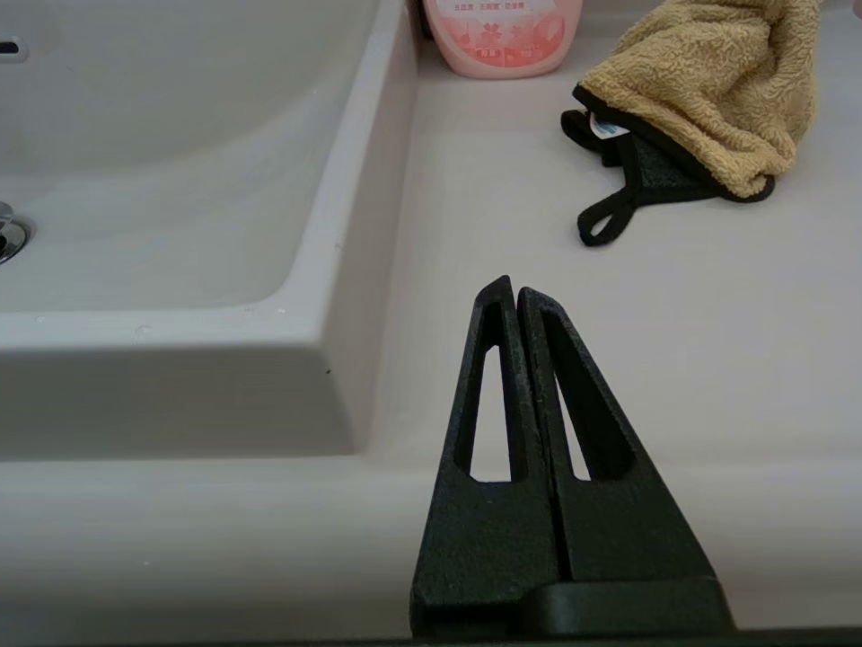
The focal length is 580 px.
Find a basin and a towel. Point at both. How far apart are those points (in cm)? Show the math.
Basin: pixel (182, 131), depth ≈ 40.6 cm
Towel: pixel (701, 84), depth ≈ 29.4 cm
Offset across the image ≈ 32.3 cm
Depth offset = 40.6 − 29.4 = 11.2 cm
Distance = √(offset across the image² + depth offset²) = √(32.3² + 11.2²) = 34.2 cm
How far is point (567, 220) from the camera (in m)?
0.303
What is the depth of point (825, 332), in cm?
24.5
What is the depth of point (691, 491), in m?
0.192
